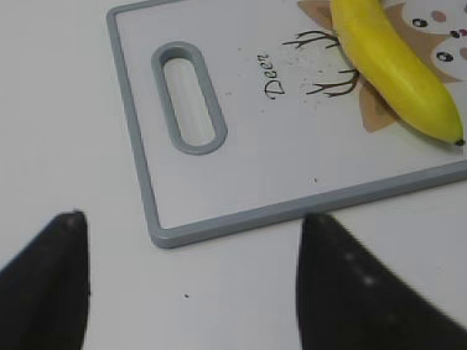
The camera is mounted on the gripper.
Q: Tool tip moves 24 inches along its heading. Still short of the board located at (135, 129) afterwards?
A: no
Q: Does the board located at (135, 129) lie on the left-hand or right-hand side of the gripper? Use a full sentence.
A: Relative to my fingers, the board located at (135, 129) is on my left.
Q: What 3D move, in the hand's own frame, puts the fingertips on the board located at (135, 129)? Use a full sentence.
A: The hand-frame displacement from the fingertips to the board located at (135, 129) is 1.4 inches to the left, 3.9 inches down and 11.5 inches forward.
